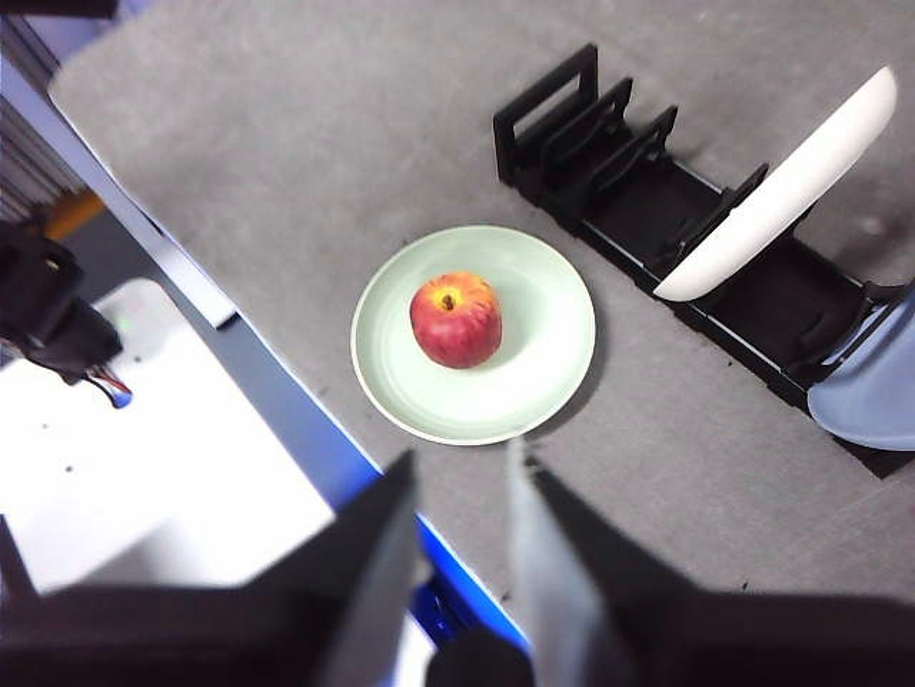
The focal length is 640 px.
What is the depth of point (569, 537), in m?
0.09
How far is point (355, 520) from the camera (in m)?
0.10
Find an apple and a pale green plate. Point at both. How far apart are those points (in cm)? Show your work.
Apple: at (455, 314), depth ≈ 47.8 cm
Pale green plate: at (483, 404), depth ≈ 51.5 cm
Gap across the image ≈ 7.4 cm
Depth gap = 51.5 - 47.8 = 3.7 cm
Total distance = sqrt(gap across the image^2 + depth gap^2) = sqrt(7.4^2 + 3.7^2) = 8.3 cm
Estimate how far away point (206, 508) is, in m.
0.51
